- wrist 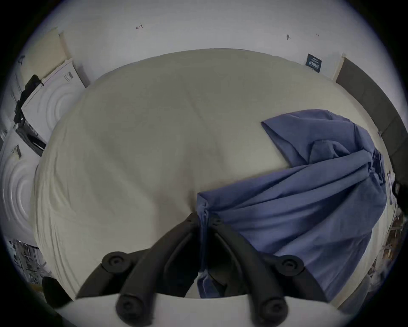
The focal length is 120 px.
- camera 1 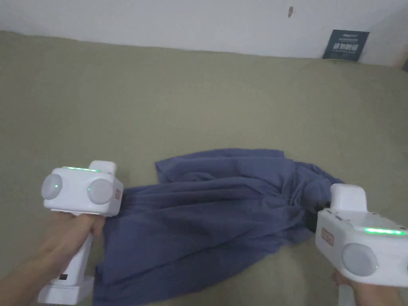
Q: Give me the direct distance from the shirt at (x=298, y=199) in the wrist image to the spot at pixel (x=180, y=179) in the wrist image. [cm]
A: 13.8 cm
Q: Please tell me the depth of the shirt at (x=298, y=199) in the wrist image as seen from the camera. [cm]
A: 10.8 cm
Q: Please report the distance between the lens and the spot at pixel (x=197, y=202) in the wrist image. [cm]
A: 11.3 cm
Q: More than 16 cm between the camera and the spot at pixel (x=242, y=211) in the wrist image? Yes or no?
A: No
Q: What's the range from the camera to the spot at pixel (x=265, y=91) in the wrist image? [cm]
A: 20.4 cm
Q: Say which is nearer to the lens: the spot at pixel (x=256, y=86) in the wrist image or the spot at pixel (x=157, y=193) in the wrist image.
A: The spot at pixel (x=157, y=193) in the wrist image
